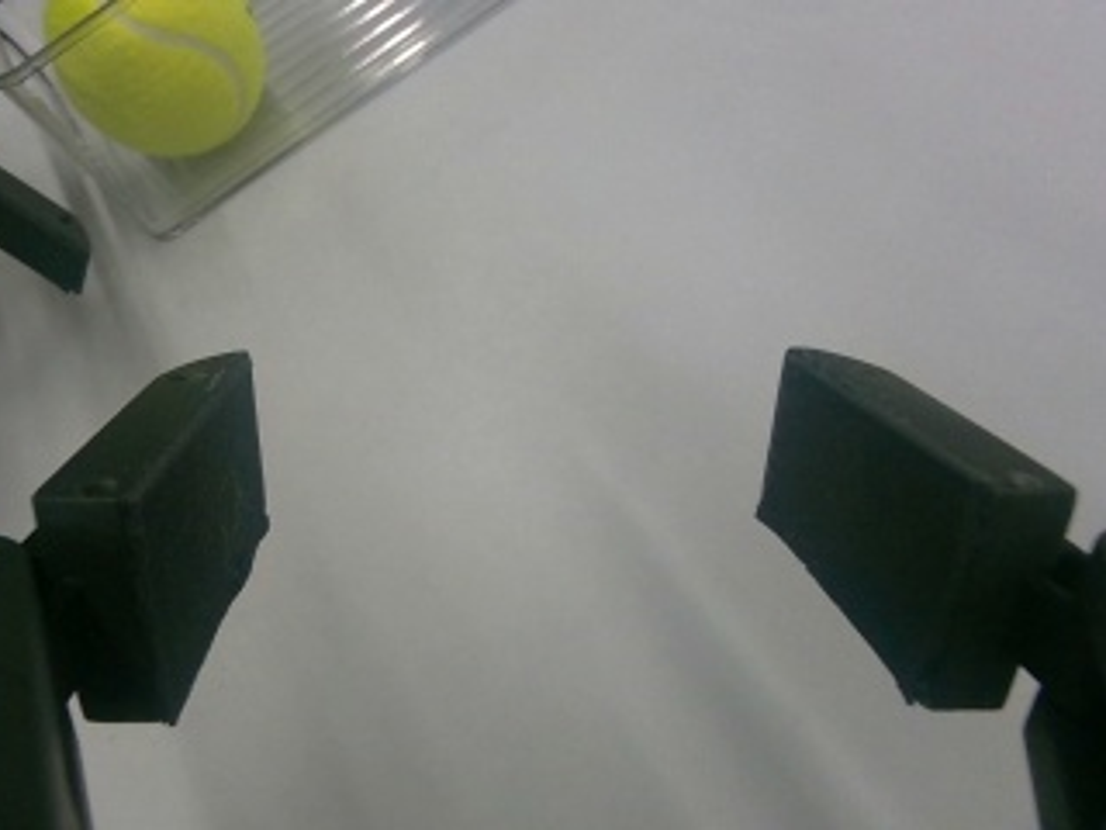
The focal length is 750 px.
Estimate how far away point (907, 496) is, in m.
0.079
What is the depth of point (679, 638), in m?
0.163
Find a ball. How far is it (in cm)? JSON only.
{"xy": [160, 63], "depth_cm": 22.2}
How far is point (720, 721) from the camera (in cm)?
15.4
